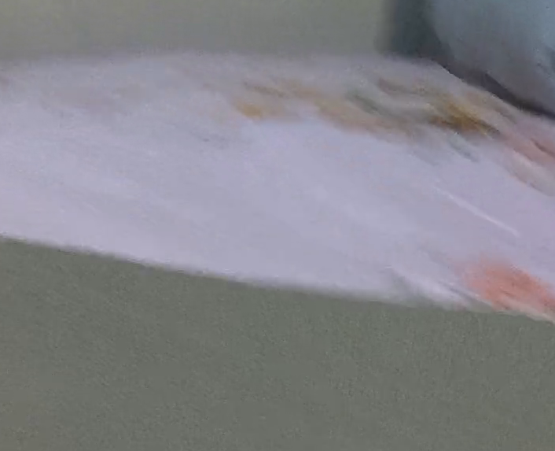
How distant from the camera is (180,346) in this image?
0.924ft

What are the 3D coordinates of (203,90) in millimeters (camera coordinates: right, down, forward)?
(-107, -199, 847)

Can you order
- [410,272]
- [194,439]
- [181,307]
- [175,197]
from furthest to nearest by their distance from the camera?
[175,197]
[410,272]
[181,307]
[194,439]

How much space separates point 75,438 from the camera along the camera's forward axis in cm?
22.0

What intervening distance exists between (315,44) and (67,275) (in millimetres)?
1625

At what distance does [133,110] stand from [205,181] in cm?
27.2

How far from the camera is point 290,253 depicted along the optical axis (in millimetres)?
383

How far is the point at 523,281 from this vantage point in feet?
1.221

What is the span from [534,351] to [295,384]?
13.7 cm

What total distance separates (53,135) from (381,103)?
0.463 meters

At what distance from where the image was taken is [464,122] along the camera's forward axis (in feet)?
2.623

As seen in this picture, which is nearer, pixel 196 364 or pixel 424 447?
pixel 424 447

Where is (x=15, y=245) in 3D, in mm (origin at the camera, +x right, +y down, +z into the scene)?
(-169, 7, 356)

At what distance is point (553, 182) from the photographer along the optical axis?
59.3 centimetres

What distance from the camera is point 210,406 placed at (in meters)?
0.246

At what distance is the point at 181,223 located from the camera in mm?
415

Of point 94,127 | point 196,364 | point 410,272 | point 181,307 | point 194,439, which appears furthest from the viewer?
point 94,127

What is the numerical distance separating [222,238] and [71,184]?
16.9 centimetres

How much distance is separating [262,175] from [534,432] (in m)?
0.335

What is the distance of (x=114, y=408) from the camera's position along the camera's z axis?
0.783ft

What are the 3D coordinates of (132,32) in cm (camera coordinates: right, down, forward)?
(-43.7, -59.5, 169.1)

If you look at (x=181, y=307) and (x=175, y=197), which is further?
(x=175, y=197)
